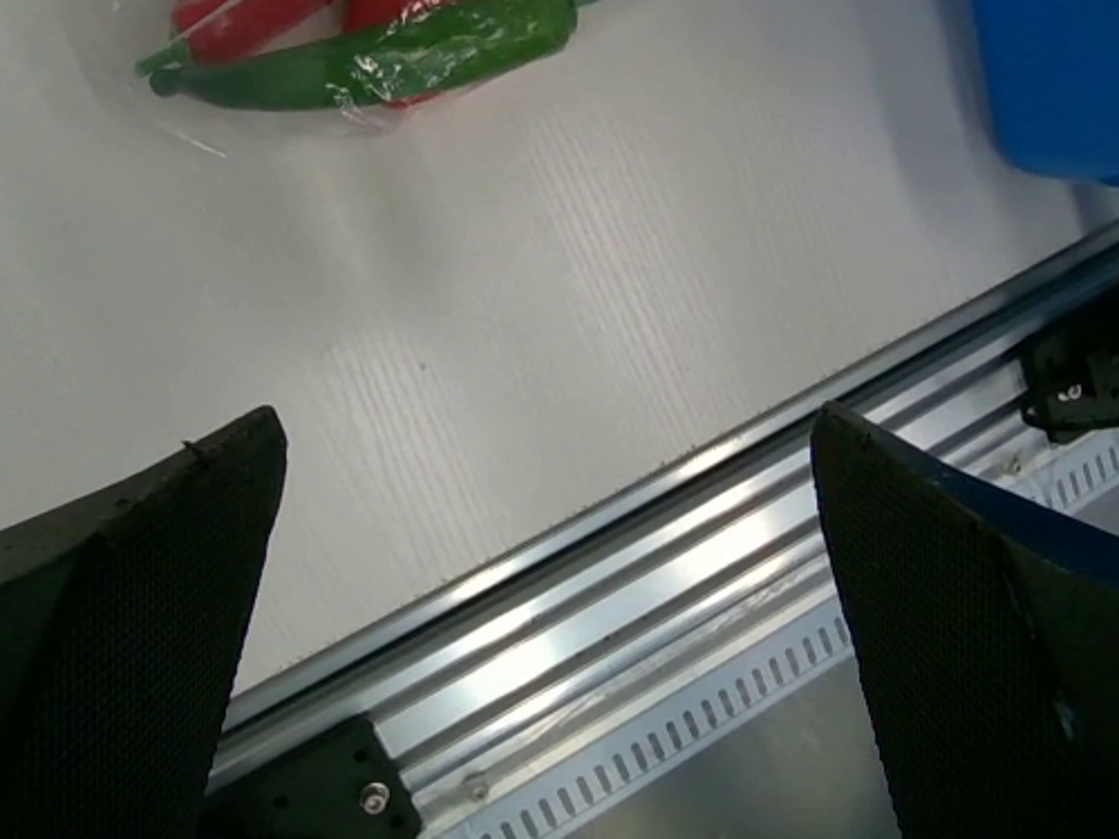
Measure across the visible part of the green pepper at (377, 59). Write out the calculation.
Physical size ≈ 15.2 cm
Endpoints: (202, 100), (577, 13)
Size in the image = √((577 - 202)² + (100 - 13)²) = 385 px
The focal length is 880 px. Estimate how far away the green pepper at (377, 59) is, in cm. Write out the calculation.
Distance = focal length · physical size / size in the image = 880 · 15.2 / 385 = 34.7 cm
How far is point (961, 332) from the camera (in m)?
0.498
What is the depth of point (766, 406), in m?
0.462
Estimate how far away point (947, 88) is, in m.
0.476
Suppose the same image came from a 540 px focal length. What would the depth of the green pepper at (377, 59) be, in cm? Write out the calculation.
Distance = focal length · physical size / size in the image = 540 · 15.2 / 385 = 21.3 cm
